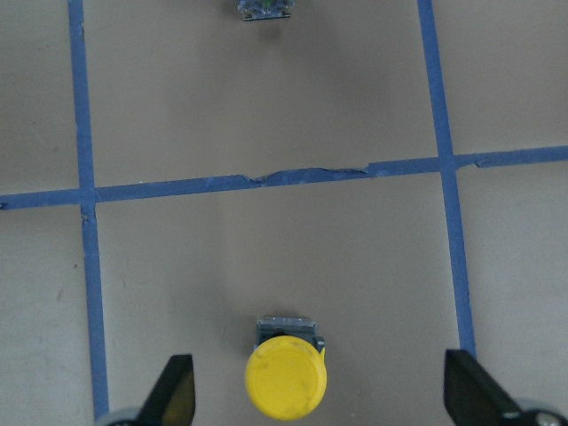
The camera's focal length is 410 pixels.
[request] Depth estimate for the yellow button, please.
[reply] About 19.2 centimeters.
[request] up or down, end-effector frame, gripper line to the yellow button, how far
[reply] Down by 2.1 centimeters.
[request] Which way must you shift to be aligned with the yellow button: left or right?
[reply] Left.
